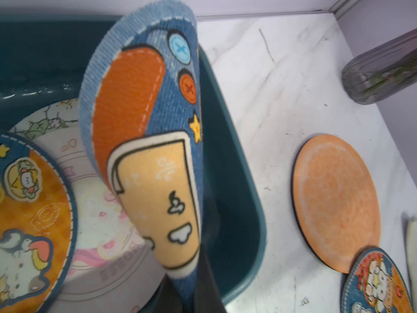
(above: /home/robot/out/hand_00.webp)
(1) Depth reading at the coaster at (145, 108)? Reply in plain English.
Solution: 63 millimeters, roughly.
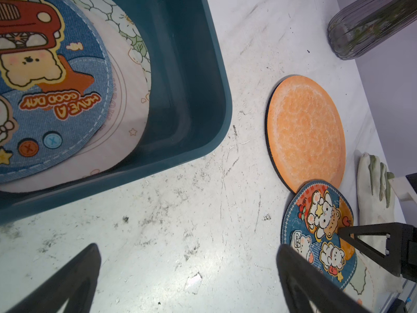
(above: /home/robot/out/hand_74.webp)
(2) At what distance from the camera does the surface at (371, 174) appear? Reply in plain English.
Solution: 410 millimeters or so.
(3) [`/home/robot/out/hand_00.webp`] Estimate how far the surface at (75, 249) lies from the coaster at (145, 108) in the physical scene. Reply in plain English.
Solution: roughly 161 millimeters
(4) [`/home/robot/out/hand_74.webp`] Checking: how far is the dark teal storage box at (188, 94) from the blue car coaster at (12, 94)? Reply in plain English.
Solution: Around 162 millimeters.
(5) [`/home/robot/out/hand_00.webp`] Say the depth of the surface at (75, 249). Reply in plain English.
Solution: Roughly 149 millimeters from the viewpoint.
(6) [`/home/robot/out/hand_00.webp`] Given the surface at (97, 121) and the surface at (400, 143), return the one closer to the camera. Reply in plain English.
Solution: The surface at (97, 121), I think.
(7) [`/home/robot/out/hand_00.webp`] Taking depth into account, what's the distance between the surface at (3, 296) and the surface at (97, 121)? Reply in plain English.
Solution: Straight line: 176 millimeters.
